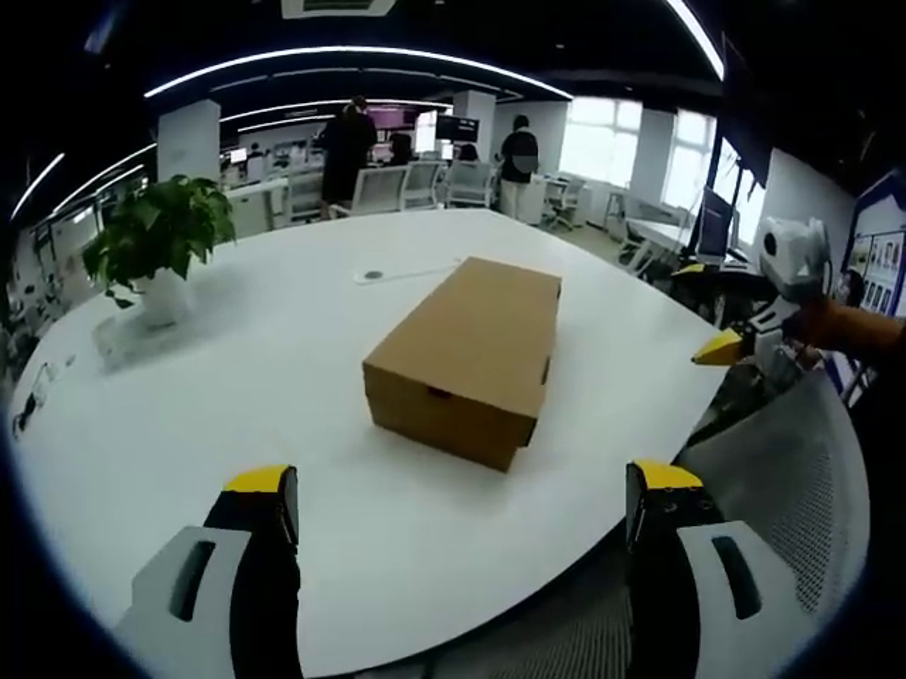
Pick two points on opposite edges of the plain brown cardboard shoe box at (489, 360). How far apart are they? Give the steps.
Physical span ≈ 15.4 cm
Endpoints: (393, 328), (546, 379)
Span in pixels = √((546 - 393)² + (379 - 328)²) = 161 px
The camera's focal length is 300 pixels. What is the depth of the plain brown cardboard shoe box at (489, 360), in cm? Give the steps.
Distance = focal length · physical span / span in pixels = 300 · 15.4 / 161 = 28.7 cm
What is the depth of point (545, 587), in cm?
17.3
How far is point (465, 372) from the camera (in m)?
0.25
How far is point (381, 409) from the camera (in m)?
0.28
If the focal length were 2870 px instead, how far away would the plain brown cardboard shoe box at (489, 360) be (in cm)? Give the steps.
Distance = focal length · physical span / span in pixels = 2870 · 15.4 / 161 = 274.5 cm
